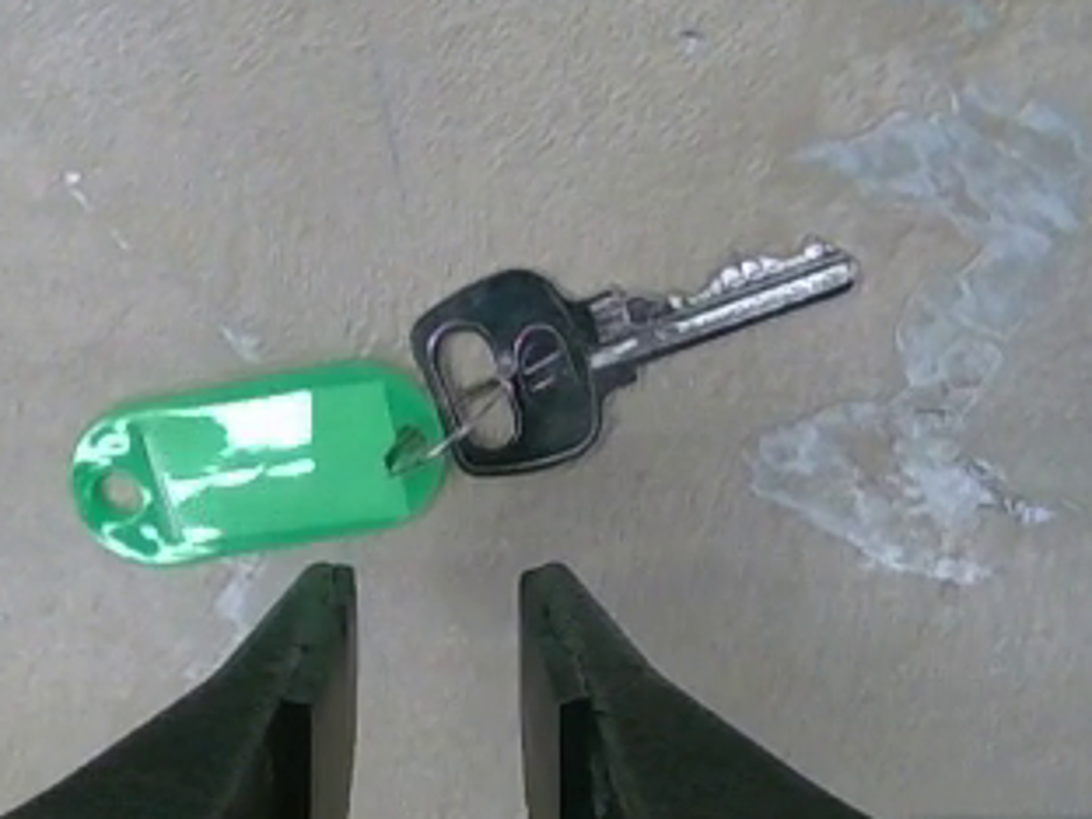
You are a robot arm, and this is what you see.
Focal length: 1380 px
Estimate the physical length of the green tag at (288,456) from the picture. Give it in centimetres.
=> around 5 centimetres
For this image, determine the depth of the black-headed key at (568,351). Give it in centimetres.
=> around 17 centimetres
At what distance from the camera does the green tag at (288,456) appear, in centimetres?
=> around 17 centimetres
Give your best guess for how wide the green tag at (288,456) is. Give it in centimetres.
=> around 2 centimetres
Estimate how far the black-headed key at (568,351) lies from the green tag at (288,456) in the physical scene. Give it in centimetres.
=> around 4 centimetres
